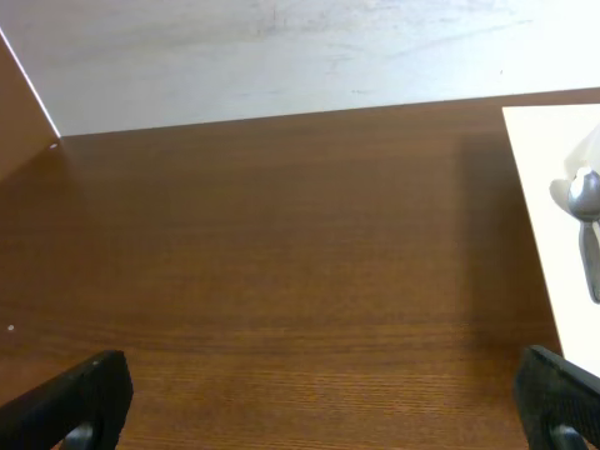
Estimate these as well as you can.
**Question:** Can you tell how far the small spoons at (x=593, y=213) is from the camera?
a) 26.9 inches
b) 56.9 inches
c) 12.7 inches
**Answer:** c

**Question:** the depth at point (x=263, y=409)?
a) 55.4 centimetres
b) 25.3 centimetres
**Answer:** b

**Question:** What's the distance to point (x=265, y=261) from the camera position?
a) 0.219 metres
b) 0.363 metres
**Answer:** b

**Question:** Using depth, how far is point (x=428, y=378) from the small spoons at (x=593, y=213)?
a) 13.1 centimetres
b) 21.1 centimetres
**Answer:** b

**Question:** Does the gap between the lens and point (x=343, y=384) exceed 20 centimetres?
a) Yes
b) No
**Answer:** a

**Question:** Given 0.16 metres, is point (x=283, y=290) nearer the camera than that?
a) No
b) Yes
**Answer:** a

